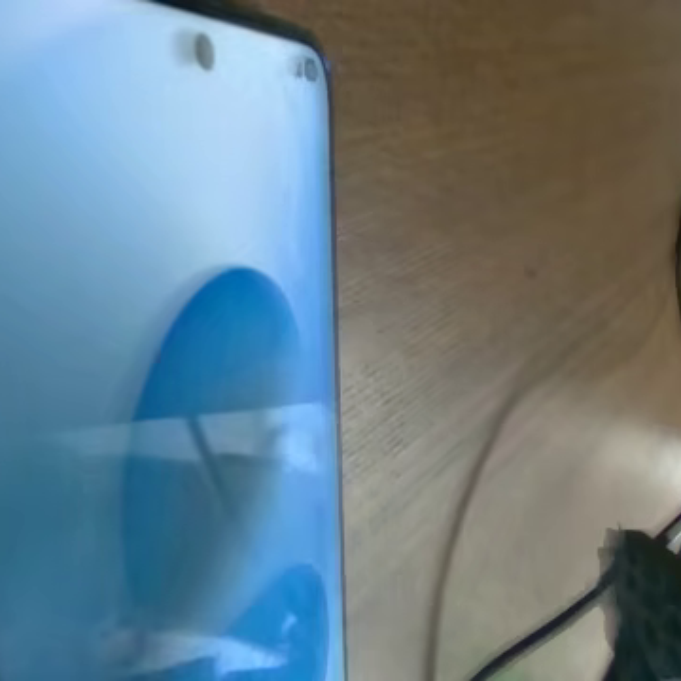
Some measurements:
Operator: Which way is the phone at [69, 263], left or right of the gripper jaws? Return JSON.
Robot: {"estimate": "left"}
